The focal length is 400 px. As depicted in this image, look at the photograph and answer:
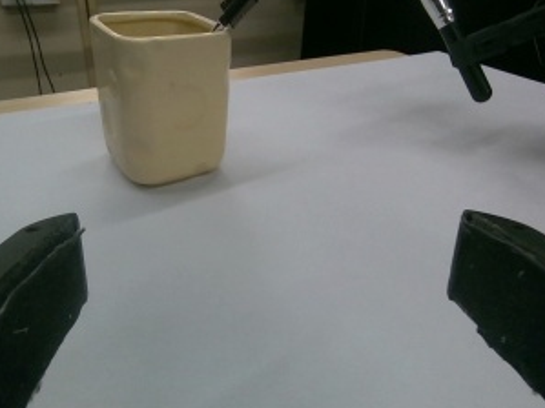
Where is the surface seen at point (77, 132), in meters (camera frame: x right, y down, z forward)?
(-0.181, -0.067, 0.347)

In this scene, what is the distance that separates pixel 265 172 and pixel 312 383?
182 mm

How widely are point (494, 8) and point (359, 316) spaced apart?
4.087 ft

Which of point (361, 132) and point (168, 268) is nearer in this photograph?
point (168, 268)

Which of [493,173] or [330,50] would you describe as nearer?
[493,173]

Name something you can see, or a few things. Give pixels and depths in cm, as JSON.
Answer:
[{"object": "cup", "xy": [164, 93], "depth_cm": 24.7}]

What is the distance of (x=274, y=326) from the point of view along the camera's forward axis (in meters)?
0.203

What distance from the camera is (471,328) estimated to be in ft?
0.725

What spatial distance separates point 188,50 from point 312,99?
254 millimetres

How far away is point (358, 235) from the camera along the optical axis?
274mm

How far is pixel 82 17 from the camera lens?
1274 millimetres

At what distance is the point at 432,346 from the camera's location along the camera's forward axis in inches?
8.18

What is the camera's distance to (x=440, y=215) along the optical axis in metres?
0.306

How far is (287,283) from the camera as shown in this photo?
0.230 meters

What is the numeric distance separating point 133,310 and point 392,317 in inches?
5.40

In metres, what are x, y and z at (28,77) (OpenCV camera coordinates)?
(-0.830, -0.432, 1.246)

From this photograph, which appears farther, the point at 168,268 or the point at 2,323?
the point at 168,268

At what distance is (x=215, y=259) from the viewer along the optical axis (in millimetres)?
237
